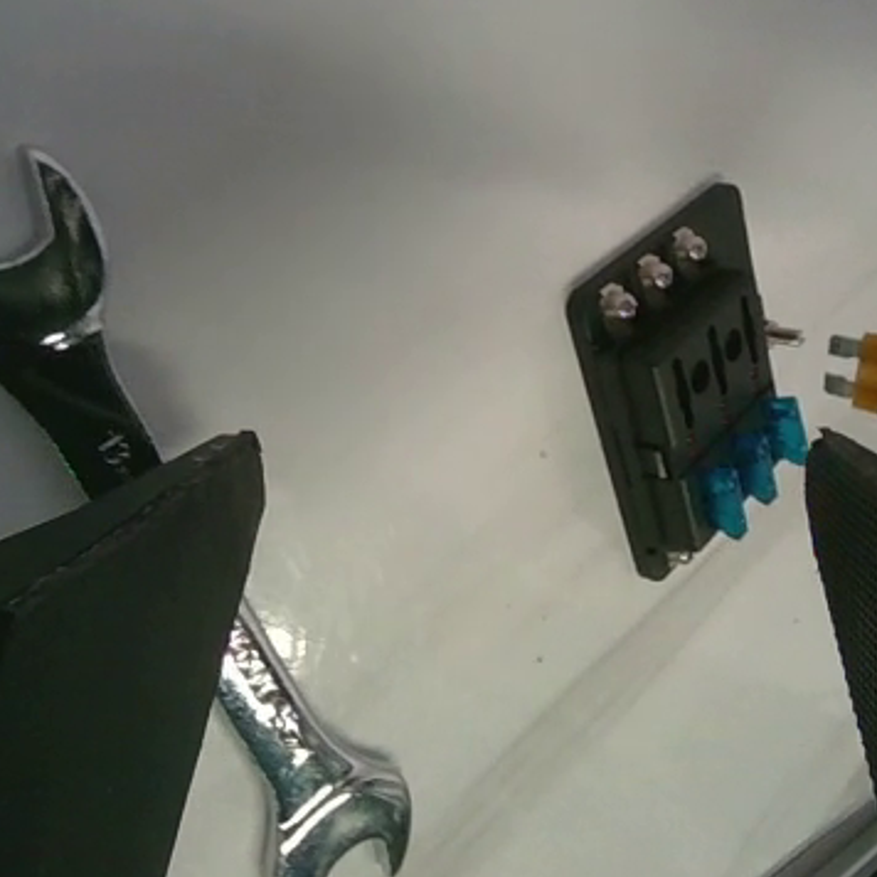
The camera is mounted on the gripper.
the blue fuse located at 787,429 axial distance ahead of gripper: 5.8 cm.
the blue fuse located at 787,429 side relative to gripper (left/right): Right.
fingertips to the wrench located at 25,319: 6.9 cm.
